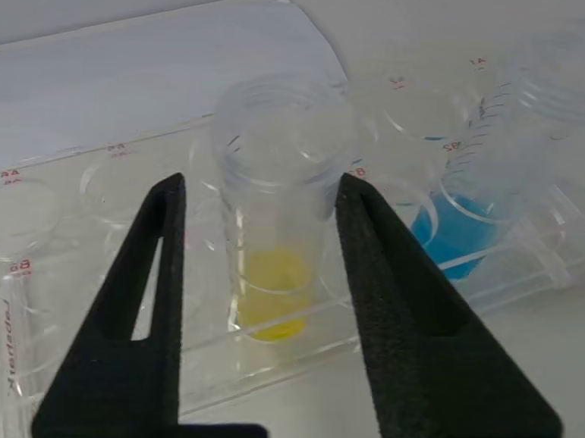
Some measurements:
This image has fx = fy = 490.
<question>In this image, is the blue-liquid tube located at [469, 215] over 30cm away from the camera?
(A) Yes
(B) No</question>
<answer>B</answer>
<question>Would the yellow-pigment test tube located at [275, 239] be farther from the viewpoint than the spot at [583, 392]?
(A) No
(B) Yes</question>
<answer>A</answer>
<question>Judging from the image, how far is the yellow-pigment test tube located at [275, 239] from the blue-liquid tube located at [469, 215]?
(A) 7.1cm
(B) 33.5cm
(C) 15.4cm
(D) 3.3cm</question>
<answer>A</answer>
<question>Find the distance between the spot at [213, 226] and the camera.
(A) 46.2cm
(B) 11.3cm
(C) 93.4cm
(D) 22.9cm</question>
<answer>D</answer>
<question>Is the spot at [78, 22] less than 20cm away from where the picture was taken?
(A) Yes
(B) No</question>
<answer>B</answer>
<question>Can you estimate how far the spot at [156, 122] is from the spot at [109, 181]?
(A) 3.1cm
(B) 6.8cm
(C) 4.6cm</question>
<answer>C</answer>
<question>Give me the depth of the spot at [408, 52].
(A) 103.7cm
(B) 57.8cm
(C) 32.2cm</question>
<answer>C</answer>
